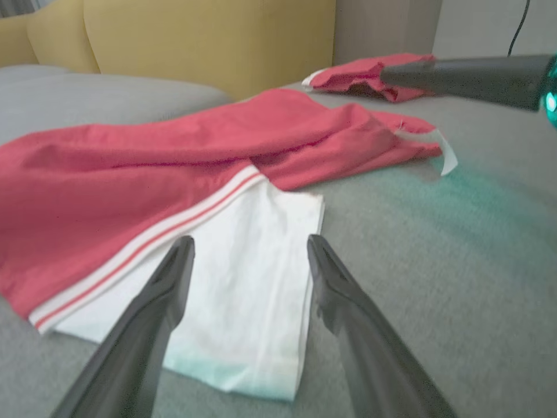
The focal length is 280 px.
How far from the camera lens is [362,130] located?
0.24 m

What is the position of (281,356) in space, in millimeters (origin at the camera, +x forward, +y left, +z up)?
(124, -1, -66)

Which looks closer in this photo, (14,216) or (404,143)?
(14,216)

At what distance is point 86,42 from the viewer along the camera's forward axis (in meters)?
1.30

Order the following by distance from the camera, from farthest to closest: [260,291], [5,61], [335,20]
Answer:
1. [5,61]
2. [335,20]
3. [260,291]

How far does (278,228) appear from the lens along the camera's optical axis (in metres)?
0.18

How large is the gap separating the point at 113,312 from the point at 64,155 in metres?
0.10

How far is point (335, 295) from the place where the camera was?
0.08 m

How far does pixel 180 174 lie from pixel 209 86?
0.73m

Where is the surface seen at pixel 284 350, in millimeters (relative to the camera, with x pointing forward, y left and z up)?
(127, -3, -64)

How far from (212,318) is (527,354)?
152 millimetres

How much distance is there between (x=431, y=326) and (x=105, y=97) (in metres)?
0.81

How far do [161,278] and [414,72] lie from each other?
224 mm

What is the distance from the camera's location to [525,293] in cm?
16.4

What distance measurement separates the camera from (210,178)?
0.21 metres

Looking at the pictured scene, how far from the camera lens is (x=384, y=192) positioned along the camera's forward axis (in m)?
0.22

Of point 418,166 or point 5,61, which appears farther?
point 5,61

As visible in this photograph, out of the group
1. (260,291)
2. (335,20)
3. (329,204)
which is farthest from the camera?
(335,20)

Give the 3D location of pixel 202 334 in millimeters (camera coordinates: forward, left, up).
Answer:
(130, 36, -60)

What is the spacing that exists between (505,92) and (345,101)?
241mm

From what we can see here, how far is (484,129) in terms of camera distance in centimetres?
32.5

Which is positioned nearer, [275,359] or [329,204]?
[275,359]

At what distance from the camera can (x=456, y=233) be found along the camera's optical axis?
19.5 centimetres
